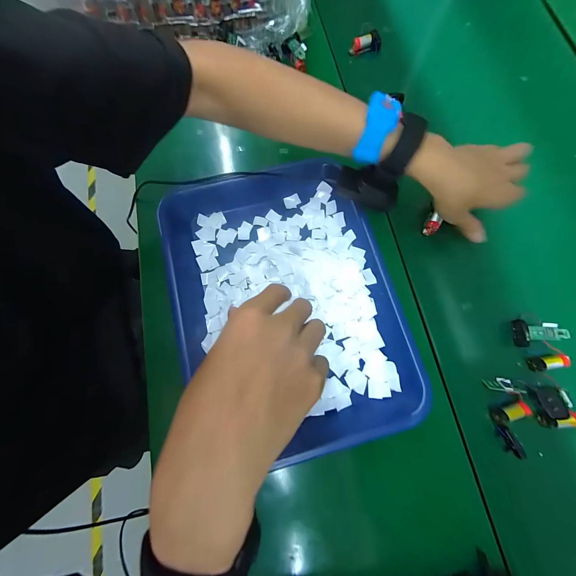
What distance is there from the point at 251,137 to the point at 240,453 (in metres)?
0.393

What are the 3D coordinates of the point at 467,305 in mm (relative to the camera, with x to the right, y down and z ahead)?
(287, 29, 410)

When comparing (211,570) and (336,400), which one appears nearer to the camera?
(211,570)

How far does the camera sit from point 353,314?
1.026 feet

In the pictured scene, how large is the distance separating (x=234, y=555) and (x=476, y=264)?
0.452 meters

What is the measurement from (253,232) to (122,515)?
50.7 centimetres

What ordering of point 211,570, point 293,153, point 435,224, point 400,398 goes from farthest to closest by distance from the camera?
point 293,153 > point 435,224 > point 400,398 > point 211,570

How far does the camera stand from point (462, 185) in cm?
24.9

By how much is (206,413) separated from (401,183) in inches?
15.11

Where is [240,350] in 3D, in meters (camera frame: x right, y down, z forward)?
(-0.027, 0.036, 0.149)

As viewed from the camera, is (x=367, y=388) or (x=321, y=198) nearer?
(x=367, y=388)

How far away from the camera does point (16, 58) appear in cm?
15.2

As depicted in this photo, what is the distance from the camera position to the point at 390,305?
301mm

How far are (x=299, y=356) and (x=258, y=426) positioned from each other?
45mm

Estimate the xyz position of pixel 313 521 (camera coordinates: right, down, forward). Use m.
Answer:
(0.033, 0.300, 0.330)

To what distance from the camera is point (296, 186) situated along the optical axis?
355 millimetres

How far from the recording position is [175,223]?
1.107 feet

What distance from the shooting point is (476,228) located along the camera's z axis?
308mm

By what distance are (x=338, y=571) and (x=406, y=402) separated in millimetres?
194

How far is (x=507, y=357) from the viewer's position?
14.87 inches

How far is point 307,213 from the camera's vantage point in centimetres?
35.6

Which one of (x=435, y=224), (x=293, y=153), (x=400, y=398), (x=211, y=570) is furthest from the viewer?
(x=293, y=153)

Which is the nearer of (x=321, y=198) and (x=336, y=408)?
(x=336, y=408)
